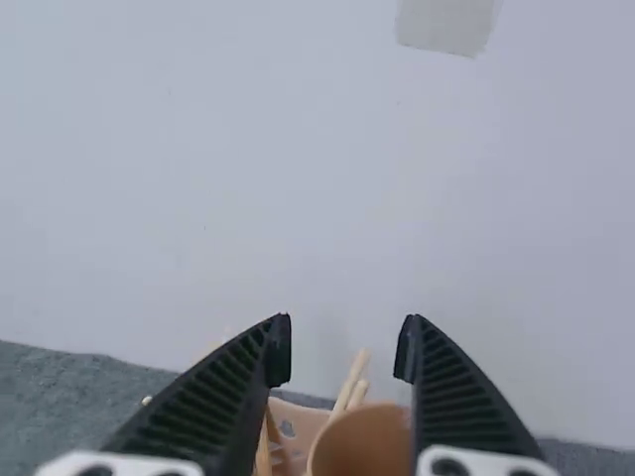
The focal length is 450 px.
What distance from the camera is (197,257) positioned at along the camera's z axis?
39.0 cm

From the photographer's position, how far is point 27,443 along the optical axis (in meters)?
0.398

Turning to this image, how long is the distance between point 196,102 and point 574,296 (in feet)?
1.020

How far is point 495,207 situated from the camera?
316mm

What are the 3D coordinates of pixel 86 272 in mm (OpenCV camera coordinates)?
(-210, 36, 422)

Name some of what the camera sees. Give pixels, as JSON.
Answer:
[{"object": "paper cup", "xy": [359, 440]}]

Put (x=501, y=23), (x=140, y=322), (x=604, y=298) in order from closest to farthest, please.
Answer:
(x=501, y=23) < (x=604, y=298) < (x=140, y=322)

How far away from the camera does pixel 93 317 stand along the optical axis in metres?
0.453

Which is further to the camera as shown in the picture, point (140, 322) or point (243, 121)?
point (140, 322)

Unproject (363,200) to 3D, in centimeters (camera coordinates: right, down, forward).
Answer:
(3.8, -2.4, 33.2)

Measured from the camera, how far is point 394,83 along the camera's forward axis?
11.09 inches

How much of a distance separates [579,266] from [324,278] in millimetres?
191

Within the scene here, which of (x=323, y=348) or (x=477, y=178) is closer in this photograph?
(x=477, y=178)

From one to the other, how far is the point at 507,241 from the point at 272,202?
0.577 ft

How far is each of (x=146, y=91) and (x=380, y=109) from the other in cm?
15.9

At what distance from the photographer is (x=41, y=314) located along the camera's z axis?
0.465 m

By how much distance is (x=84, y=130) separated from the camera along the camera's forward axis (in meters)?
0.335

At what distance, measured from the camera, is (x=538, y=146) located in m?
0.289
